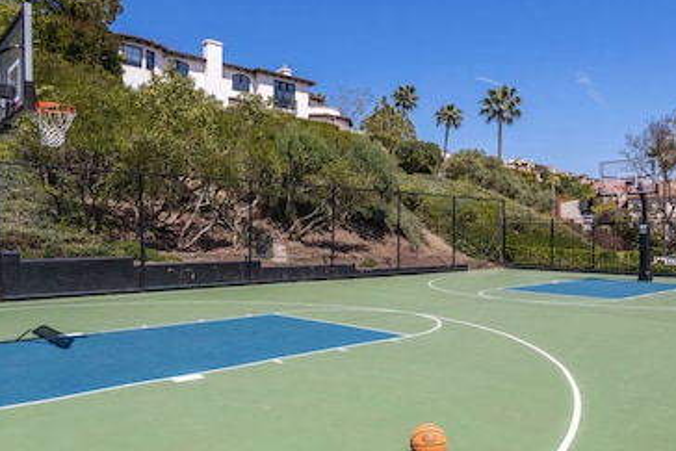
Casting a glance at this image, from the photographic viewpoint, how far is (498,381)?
269 inches

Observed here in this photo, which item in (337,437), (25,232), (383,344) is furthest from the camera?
(25,232)

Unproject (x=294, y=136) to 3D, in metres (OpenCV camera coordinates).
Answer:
(-1.69, -3.57, 25.81)

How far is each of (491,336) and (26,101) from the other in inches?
279

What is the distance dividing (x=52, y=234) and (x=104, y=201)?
310 centimetres

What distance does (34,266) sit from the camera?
50.2ft

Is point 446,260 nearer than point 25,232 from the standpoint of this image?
No

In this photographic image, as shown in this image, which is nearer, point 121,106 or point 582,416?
point 582,416

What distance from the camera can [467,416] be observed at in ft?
18.2

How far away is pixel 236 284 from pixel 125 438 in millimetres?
13300

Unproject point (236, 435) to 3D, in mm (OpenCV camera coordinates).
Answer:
(-815, 1721, 5243)

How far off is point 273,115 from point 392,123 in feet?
78.9

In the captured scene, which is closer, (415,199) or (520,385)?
(520,385)

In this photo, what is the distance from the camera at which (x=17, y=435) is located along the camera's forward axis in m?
5.37

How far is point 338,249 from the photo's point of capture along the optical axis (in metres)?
26.6

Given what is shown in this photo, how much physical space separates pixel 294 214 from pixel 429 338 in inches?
683

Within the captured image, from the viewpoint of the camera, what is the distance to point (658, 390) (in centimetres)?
635

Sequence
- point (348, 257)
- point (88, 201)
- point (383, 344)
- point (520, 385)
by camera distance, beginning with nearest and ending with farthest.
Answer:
point (520, 385) < point (383, 344) < point (88, 201) < point (348, 257)

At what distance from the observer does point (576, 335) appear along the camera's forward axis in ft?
32.4

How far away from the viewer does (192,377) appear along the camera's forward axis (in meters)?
7.31

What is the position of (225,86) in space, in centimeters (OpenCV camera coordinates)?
(-976, -1228, 5740)

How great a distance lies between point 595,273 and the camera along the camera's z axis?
23032mm

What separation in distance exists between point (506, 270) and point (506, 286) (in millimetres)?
7003
